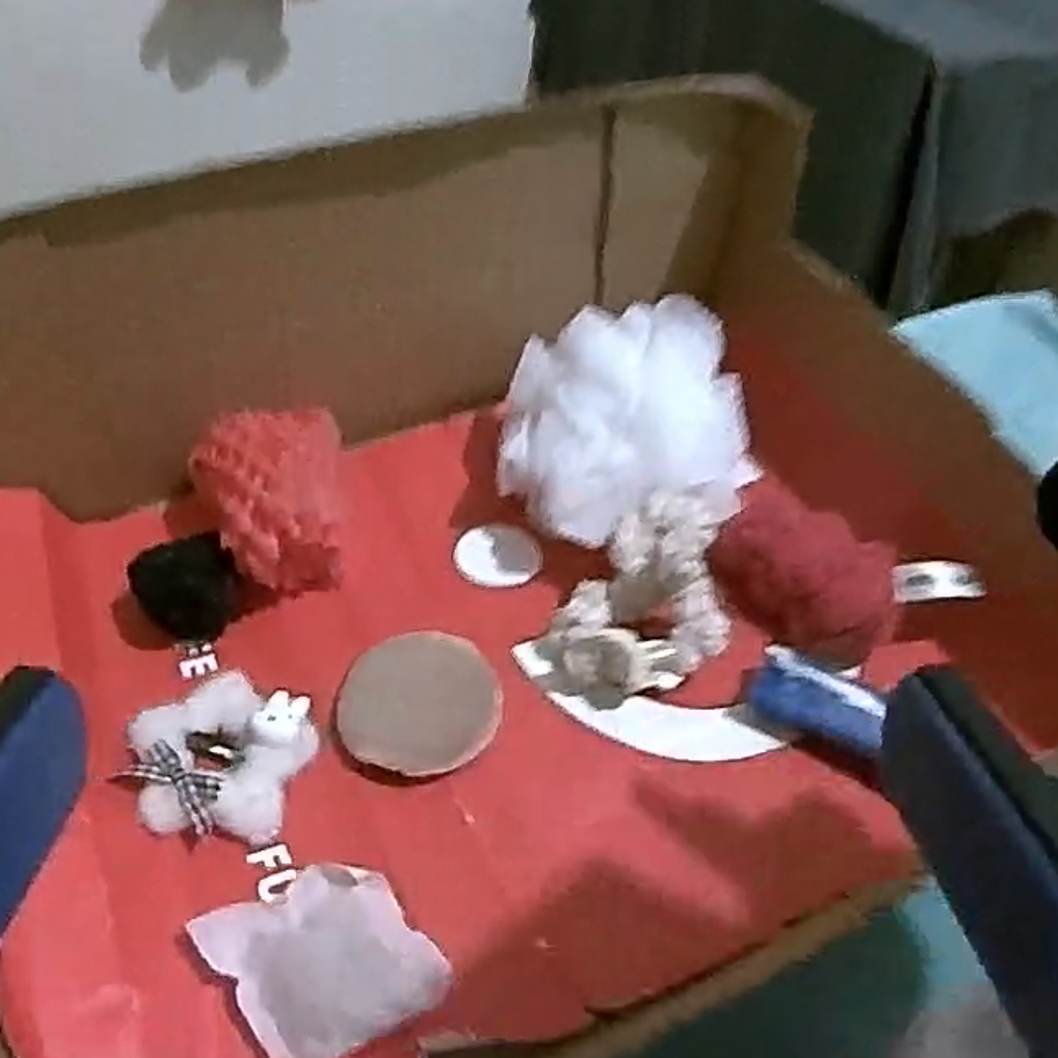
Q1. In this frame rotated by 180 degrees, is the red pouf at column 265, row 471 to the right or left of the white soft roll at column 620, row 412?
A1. right

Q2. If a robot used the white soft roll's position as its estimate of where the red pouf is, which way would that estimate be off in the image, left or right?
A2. right

